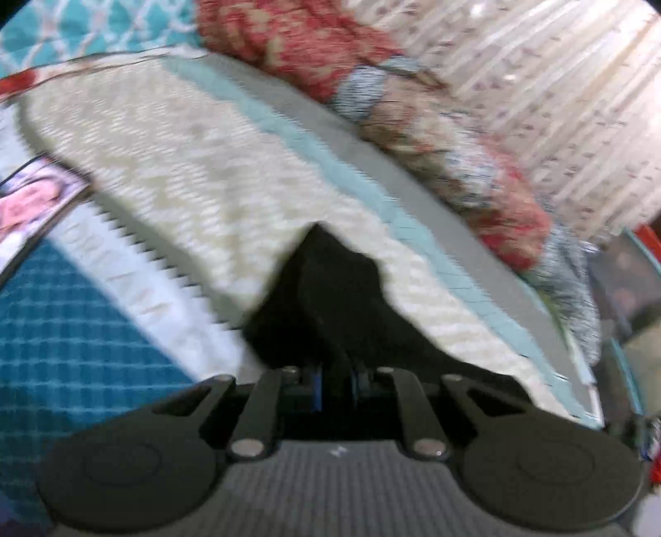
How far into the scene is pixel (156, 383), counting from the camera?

around 12.4 centimetres

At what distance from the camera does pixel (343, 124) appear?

around 53.5 centimetres

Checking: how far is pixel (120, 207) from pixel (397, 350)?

around 24.1 centimetres

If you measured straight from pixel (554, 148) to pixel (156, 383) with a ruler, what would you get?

around 151.8 centimetres

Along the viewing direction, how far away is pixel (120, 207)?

around 16.8 centimetres

